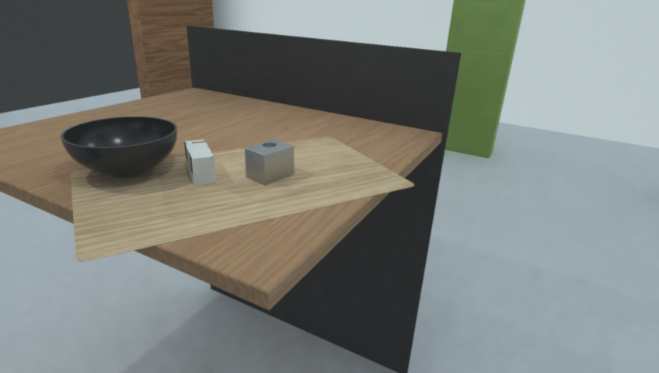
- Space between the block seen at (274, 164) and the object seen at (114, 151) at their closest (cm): 13.4 cm
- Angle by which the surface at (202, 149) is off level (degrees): 0 deg
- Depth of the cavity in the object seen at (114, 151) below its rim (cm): 7.7 cm
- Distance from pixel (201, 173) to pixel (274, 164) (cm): 13.4 cm
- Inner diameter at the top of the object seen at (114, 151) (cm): 18.9 cm
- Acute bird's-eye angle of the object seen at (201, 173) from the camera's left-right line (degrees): 65 deg
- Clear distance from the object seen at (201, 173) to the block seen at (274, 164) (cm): 5.9 cm
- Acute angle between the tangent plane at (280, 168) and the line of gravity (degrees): 0 deg
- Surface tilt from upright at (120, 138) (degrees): 35 deg
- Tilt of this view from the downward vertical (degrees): 65 deg
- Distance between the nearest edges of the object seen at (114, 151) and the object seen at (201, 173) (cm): 1.5 cm
